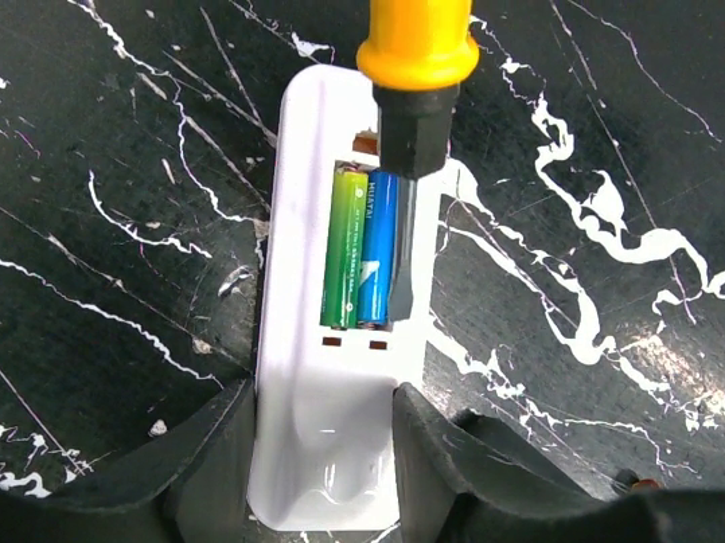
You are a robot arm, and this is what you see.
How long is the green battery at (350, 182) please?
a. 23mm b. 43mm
b. 43mm
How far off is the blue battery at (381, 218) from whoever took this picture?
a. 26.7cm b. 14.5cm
b. 14.5cm
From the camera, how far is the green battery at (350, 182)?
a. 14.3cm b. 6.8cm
a. 14.3cm
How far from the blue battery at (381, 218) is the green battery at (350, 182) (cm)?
1.3cm
